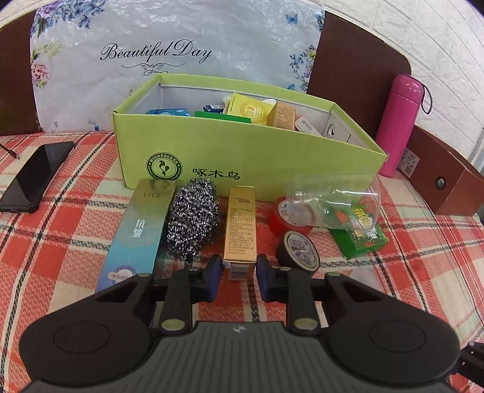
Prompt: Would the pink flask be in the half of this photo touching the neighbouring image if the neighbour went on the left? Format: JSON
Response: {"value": "no"}

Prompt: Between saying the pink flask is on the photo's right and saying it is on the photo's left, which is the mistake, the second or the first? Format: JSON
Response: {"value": "the second"}

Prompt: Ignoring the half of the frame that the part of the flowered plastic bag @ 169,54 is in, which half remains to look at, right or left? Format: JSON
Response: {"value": "right"}

